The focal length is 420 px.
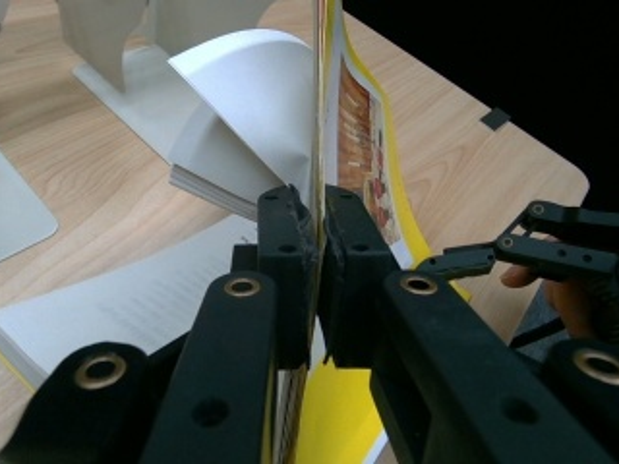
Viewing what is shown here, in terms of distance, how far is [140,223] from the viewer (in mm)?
259

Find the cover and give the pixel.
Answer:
[349,116]

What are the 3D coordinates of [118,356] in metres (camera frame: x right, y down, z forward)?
(-0.028, 0.018, 0.059)

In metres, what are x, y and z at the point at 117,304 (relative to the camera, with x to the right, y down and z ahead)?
(-0.107, 0.040, 0.223)

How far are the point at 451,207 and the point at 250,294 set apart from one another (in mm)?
328

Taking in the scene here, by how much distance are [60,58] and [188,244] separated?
0.680 feet

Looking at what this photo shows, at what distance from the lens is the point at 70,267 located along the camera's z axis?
227 millimetres

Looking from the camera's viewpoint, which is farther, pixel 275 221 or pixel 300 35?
pixel 300 35

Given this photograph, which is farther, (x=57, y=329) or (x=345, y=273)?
(x=57, y=329)

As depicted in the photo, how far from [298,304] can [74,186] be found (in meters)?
0.235

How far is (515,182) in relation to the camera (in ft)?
1.402

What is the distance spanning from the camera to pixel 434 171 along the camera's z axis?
1.296 ft

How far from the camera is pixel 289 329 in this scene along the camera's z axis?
0.083m

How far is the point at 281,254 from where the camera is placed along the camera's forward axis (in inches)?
3.22

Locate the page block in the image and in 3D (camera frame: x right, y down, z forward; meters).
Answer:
[128,302], at (-0.101, 0.039, 0.226)

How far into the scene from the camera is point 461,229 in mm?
358

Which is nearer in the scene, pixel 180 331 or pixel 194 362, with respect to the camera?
pixel 194 362

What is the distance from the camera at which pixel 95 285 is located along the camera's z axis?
0.740 feet

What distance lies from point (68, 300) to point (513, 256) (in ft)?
0.755
